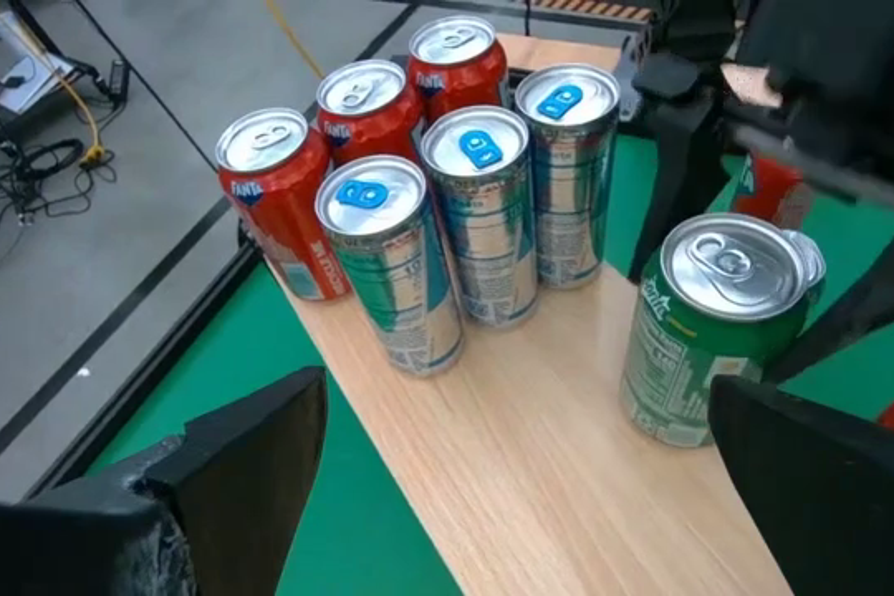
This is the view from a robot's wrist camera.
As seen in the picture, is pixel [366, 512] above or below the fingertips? Below.
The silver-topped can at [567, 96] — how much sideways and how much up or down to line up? Right 41 millimeters, up 61 millimeters.
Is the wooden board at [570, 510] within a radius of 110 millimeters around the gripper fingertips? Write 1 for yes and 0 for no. 0
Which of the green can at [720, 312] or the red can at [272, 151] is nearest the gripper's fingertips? The green can.
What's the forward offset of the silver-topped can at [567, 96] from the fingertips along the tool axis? 189 millimeters.
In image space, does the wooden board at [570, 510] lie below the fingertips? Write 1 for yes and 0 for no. 1.
